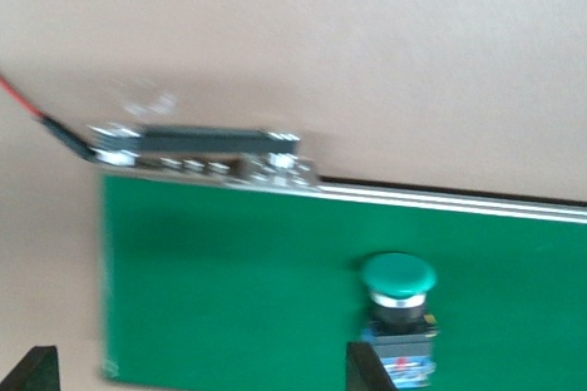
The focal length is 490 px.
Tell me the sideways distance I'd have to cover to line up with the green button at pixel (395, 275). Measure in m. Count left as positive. -0.10
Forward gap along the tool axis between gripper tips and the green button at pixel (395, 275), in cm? 12
